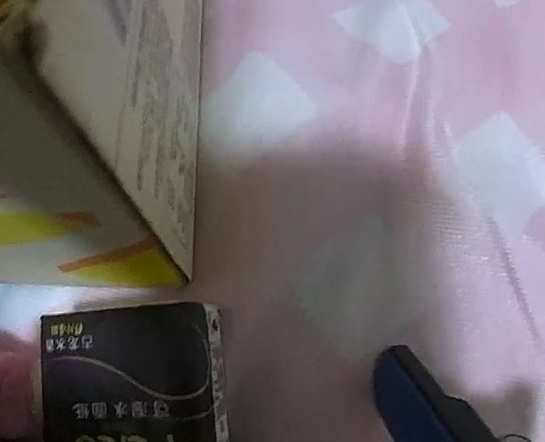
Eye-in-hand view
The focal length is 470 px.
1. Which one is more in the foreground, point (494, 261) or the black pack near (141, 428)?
The black pack near (141, 428).
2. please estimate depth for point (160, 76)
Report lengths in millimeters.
The camera is 93 millimeters from point (160, 76).
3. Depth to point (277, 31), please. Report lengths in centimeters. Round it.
17 centimeters.
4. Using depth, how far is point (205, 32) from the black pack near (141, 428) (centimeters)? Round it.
~14 centimeters
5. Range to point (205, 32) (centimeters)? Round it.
17 centimeters.
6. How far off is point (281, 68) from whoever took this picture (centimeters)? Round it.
Roughly 16 centimeters from the viewpoint.
